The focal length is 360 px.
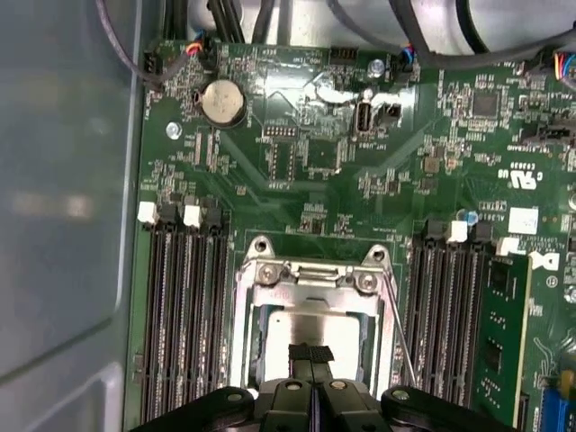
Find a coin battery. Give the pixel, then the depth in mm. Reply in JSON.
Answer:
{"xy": [222, 101], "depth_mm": 165}

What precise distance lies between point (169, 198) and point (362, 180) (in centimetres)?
9.3

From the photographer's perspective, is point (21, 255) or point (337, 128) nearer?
point (21, 255)

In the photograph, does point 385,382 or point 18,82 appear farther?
point 385,382

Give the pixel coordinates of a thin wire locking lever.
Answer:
(400, 334)

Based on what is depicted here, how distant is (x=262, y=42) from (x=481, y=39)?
0.111m

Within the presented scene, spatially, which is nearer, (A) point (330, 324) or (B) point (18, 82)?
(B) point (18, 82)

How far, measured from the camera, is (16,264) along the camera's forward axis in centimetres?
10.7

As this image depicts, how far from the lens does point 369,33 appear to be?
18.0cm

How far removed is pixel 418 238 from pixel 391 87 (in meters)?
0.072

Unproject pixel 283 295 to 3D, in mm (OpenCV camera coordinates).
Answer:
(-2, 34, 164)

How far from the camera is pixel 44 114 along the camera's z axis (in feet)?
0.372

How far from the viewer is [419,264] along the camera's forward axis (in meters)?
0.166

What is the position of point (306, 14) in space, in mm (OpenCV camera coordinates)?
(9, -107, 183)

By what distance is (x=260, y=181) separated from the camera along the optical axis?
17.1cm

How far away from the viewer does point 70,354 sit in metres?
0.135

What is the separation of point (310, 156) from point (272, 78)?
4.2cm

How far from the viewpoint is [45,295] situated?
0.120 meters

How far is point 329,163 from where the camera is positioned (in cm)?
16.9

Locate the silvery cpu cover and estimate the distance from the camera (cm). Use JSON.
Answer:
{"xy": [306, 278], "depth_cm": 16.5}
